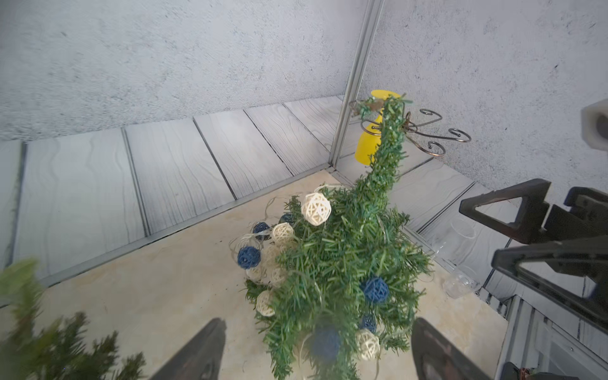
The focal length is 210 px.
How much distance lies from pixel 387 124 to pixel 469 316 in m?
0.597

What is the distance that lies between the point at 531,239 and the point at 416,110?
1.667 feet

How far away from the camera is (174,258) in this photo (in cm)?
48.5

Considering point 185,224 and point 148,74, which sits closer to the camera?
point 148,74

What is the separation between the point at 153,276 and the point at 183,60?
41.2 centimetres

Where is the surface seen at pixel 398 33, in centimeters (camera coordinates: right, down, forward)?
(24.2, -43.9, 59.2)

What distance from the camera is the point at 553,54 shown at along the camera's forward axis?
1.354ft

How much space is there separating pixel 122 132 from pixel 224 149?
205 mm

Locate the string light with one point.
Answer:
(315, 209)

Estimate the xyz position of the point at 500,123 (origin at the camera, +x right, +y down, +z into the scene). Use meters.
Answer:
(0.450, -0.176, 0.505)

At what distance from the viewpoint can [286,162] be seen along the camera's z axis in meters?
0.735

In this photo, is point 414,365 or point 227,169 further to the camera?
point 227,169

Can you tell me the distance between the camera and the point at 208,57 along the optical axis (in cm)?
42.1

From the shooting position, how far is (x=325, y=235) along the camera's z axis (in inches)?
8.57

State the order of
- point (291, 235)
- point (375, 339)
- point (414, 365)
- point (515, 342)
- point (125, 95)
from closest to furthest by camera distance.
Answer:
point (375, 339) < point (291, 235) < point (125, 95) < point (414, 365) < point (515, 342)

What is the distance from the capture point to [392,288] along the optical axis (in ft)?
0.728

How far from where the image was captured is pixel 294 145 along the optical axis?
0.722m

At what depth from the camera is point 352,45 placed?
64.8 cm
